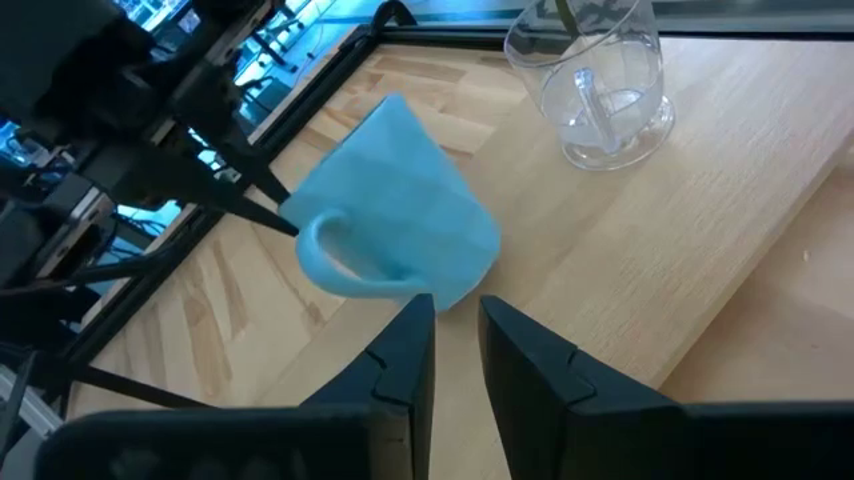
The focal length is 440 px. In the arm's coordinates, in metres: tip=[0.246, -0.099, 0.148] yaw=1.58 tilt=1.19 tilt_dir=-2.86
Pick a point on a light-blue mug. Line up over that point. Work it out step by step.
Light-blue mug: pixel (390, 218)
Going straight down, the gripper lands at: (607, 442)
Error right in the picture ~ -0.057 m
Error up in the picture ~ 0.095 m
Picture right, in the arm's axes = (cos(yaw), sin(yaw)) = (cos(1.58), sin(1.58)) = (-0.009, 1.000)
Picture up, in the arm's axes = (-sin(yaw), cos(yaw)) = (-1.000, -0.009)
Move = error right * picture right + error up * picture up = -0.057 * (-0.009, 1.000) + 0.095 * (-1.000, -0.009) = (-0.094, -0.058) m
Target = tip + move = (0.246, -0.099) + (-0.094, -0.058) = (0.152, -0.157) m
Distance to move = sqrt((-0.094)**2 + (-0.058)**2) = 0.110 m
Lined up before the move (within 0.02 m)? 0.110 >= 0.02, so no
